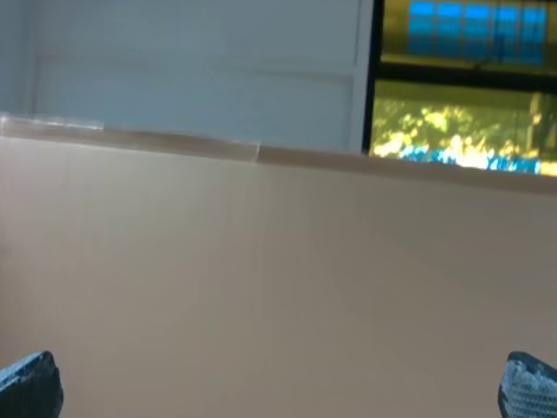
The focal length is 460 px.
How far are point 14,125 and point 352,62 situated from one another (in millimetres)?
1677

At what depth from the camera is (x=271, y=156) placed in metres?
0.525

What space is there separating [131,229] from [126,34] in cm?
176.4

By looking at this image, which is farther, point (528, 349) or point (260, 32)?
point (260, 32)

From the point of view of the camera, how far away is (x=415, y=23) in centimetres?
207.9

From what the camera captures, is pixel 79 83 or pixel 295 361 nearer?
pixel 295 361

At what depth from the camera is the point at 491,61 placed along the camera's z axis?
2.070 metres

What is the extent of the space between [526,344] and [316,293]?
240mm

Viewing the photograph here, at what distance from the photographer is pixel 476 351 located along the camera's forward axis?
0.501 meters

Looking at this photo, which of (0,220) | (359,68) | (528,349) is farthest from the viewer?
(359,68)

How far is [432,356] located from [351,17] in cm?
182.8

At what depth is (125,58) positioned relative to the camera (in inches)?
79.72

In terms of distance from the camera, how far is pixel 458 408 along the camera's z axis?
50.0cm

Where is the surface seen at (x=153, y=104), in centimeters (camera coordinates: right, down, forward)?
(-54.8, -46.0, 201.3)

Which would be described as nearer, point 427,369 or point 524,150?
point 427,369

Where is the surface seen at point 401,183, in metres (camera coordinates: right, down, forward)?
(0.140, -0.029, 0.514)

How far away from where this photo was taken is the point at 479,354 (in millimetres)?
501

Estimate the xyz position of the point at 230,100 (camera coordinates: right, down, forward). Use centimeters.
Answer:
(-20.8, -47.7, 200.7)

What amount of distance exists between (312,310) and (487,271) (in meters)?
0.201

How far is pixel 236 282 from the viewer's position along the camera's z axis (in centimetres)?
52.6

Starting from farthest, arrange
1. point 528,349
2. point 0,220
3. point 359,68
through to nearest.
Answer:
1. point 359,68
2. point 0,220
3. point 528,349

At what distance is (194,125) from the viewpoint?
2005 mm

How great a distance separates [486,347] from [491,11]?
6.701 feet
